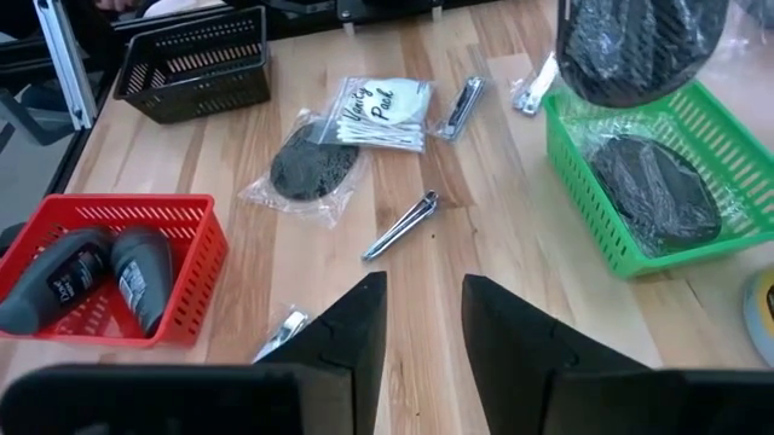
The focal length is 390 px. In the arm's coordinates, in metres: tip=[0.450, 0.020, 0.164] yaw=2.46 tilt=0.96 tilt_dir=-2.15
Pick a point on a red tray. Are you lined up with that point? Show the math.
Red tray: at (100, 324)
Where the gripper would land if it went straight down: (441, 398)
Offset right in the image ~ -0.264 m
Offset up in the image ~ 0.057 m
Image right, in the arm's axes = (cos(yaw), sin(yaw)) = (cos(2.46), sin(2.46)) = (-0.777, 0.630)
Image up, in the arm's axes = (-sin(yaw), cos(yaw)) = (-0.630, -0.777)
Move = offset right * image right + offset up * image up = -0.264 * (-0.777, 0.630) + 0.057 * (-0.630, -0.777) = (0.169, -0.211) m
Goal = tip + move = (0.450, 0.020) + (0.169, -0.211) = (0.619, -0.191) m
Distance to move = sqrt(0.169**2 + (-0.211)**2) = 0.270 m
Lined up (within 0.02 m)? 0.270 >= 0.02, so no
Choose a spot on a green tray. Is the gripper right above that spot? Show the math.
Green tray: at (692, 122)
Where the gripper would land if it went straight down: (441, 398)
Offset right in the image ~ 0.203 m
Offset up in the image ~ 0.181 m
Image right, in the arm's axes = (cos(yaw), sin(yaw)) = (cos(2.46), sin(2.46)) = (-0.777, 0.630)
Image up, in the arm's axes = (-sin(yaw), cos(yaw)) = (-0.630, -0.777)
Move = offset right * image right + offset up * image up = 0.203 * (-0.777, 0.630) + 0.181 * (-0.630, -0.777) = (-0.272, -0.013) m
Goal = tip + move = (0.450, 0.020) + (-0.272, -0.013) = (0.178, 0.007) m
Distance to move = sqrt((-0.272)**2 + (-0.013)**2) = 0.272 m
Lined up (within 0.02 m)? 0.272 >= 0.02, so no
